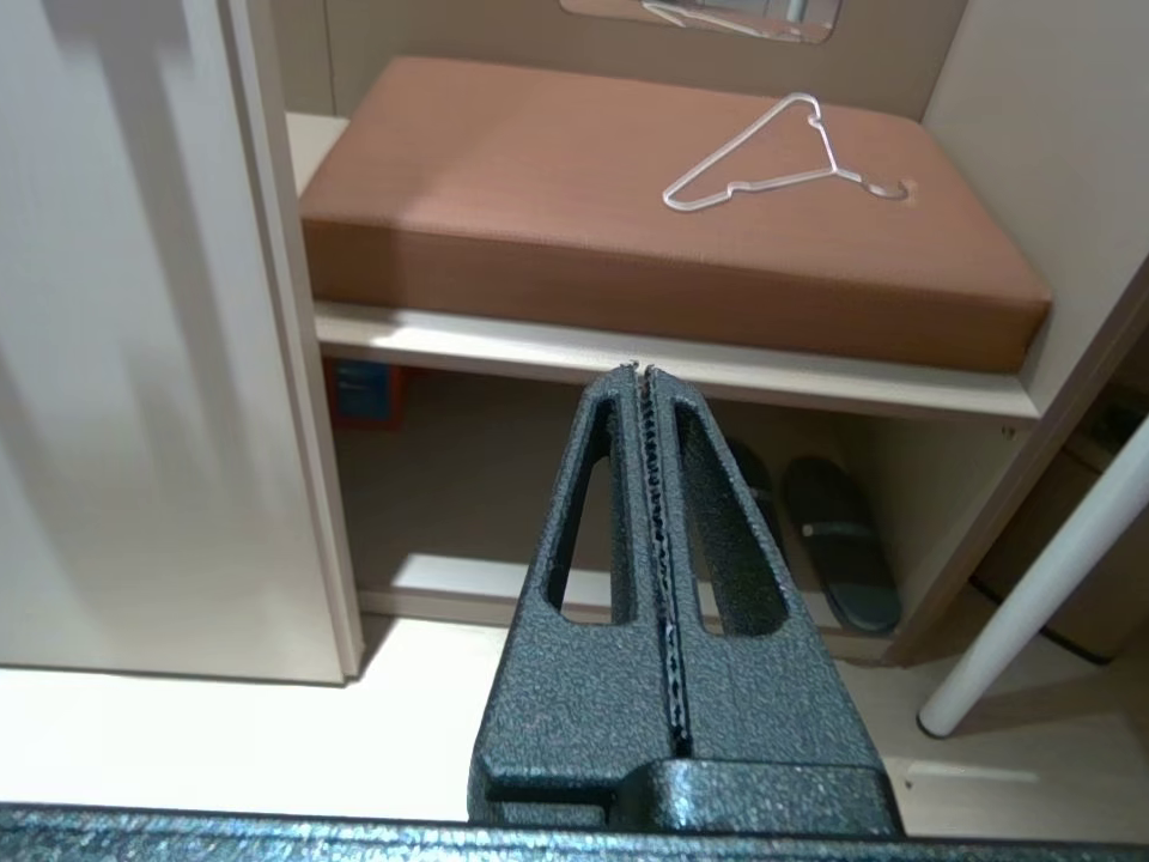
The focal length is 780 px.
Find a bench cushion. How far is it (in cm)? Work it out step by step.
Pixel: (634, 202)
Edge pixels: (316, 172), (1020, 249)
Size in the image = √((1020 − 316)² + (249 − 172)²) = 708 px
Real size ≈ 66.3 cm
Depth = focal length × real size ÷ size in the image = 780 × 66.3 ÷ 708 = 73.0 cm
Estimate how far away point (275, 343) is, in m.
0.568
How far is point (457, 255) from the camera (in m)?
0.677
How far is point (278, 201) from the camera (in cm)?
50.7
